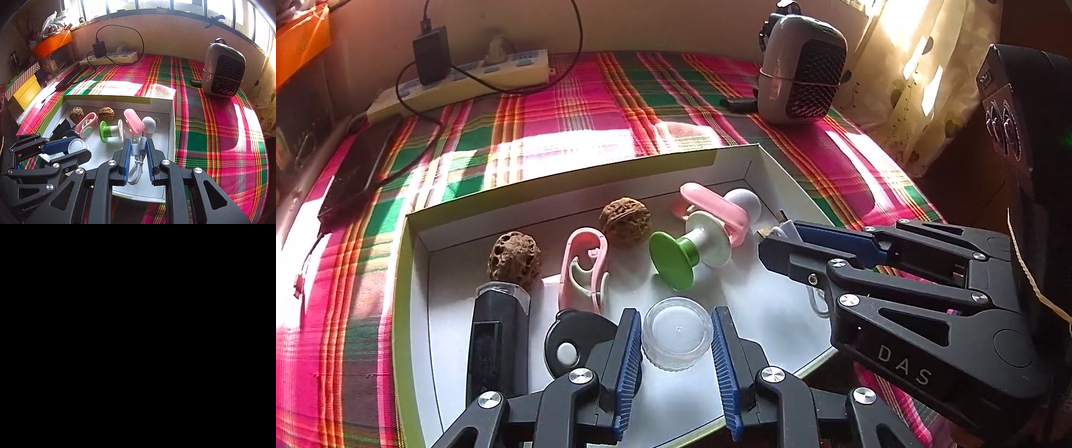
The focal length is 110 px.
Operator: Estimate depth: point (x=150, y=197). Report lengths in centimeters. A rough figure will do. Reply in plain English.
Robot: From where the picture was taken, point (x=150, y=197) is about 11 cm away.
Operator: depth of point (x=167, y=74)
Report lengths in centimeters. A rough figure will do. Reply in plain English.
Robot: The z-distance from the camera to point (x=167, y=74) is 29 cm.
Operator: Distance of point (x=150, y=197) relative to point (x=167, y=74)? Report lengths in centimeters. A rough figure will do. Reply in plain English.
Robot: The real-world distance between point (x=167, y=74) and point (x=150, y=197) is approximately 30 cm.
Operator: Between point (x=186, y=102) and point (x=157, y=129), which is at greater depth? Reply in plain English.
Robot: Of the two, point (x=186, y=102) and point (x=157, y=129), the farther is point (x=186, y=102).
